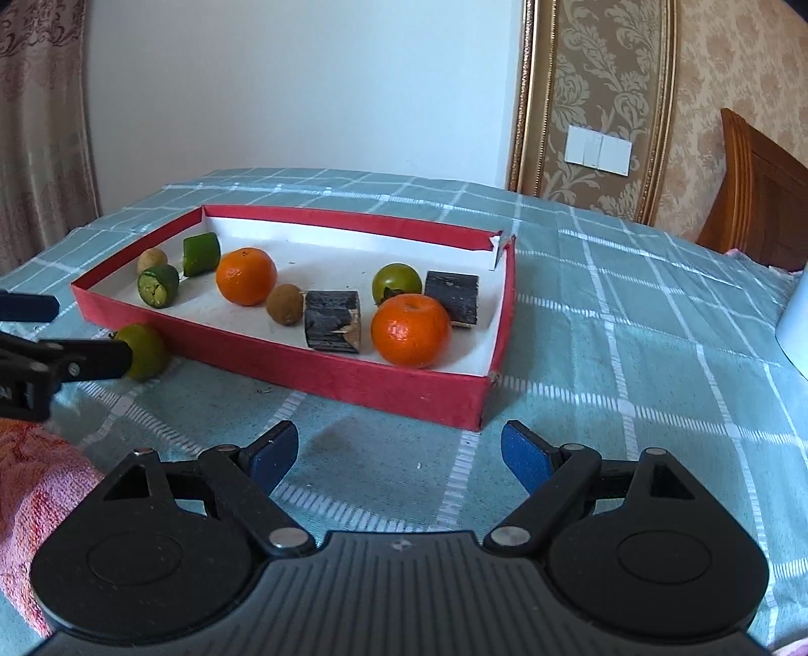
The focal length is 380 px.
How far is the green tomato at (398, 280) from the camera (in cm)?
24.3
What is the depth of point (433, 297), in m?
0.22
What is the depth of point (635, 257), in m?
0.39
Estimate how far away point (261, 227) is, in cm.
34.6
